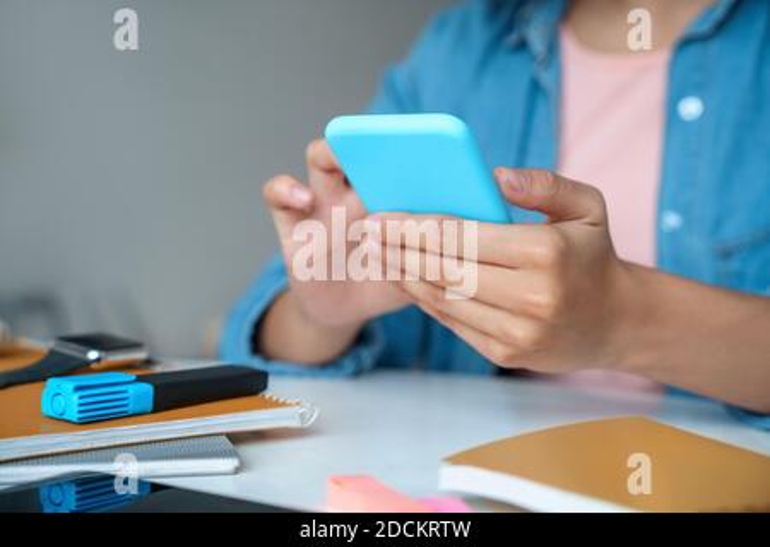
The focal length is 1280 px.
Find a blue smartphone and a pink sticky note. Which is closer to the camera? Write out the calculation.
Blue smartphone: pixel (416, 166), depth ≈ 62.0 cm
Pink sticky note: pixel (368, 496), depth ≈ 53.3 cm
Compare the depths: 53.3 < 62.0
Closer to the camera: pink sticky note
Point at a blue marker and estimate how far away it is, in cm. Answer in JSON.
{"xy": [144, 392], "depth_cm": 60.1}
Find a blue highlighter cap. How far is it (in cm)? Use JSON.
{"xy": [96, 397], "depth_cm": 58.8}
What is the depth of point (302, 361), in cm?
84.9
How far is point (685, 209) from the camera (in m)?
0.90
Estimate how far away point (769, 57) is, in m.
0.90
